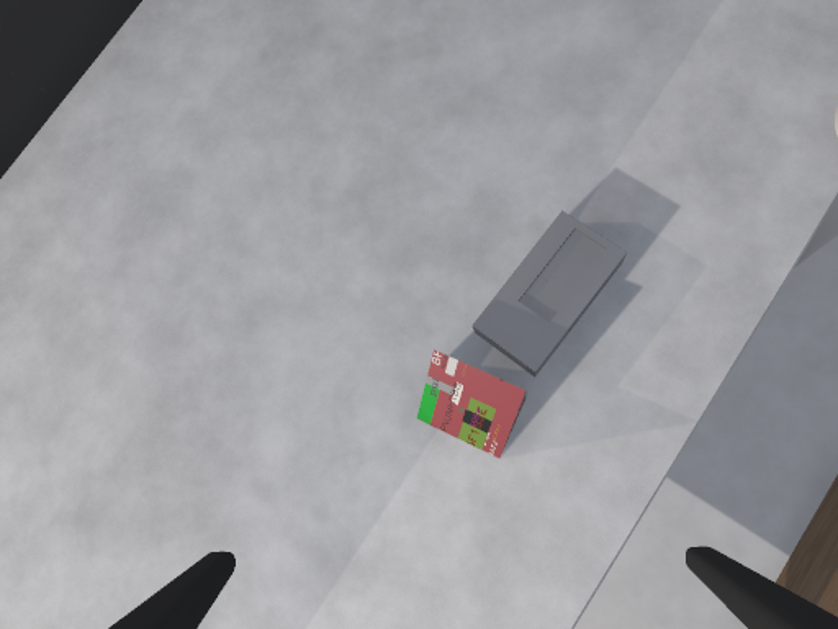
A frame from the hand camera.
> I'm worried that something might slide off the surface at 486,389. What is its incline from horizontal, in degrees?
46°
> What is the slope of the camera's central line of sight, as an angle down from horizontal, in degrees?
73°
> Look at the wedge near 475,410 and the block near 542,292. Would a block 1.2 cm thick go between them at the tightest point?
Yep
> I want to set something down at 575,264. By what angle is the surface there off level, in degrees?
0°
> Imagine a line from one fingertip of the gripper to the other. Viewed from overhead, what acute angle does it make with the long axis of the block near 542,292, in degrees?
51°
